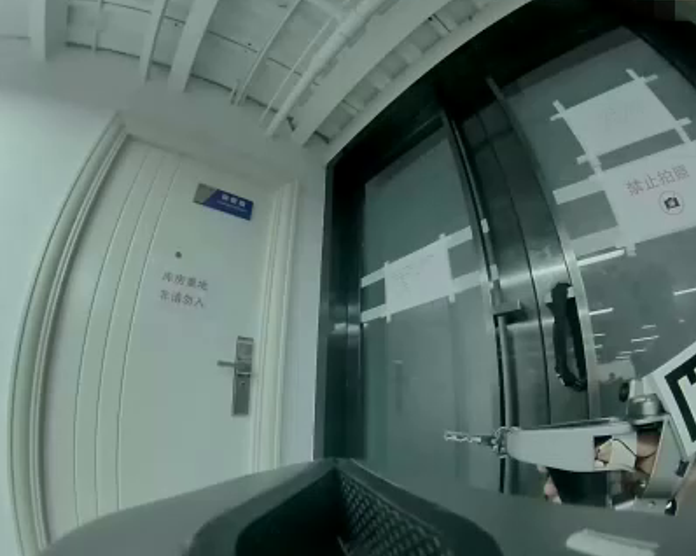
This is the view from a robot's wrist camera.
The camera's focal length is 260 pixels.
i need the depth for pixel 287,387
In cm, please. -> The depth is 101.9 cm.
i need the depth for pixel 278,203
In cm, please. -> The depth is 137.5 cm.
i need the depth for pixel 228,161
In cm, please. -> The depth is 124.4 cm.
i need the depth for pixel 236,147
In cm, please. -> The depth is 131.2 cm.
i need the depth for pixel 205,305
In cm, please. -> The depth is 98.0 cm.
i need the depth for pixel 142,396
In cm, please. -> The depth is 71.7 cm.
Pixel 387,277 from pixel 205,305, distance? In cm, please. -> That's roughly 76.5 cm.
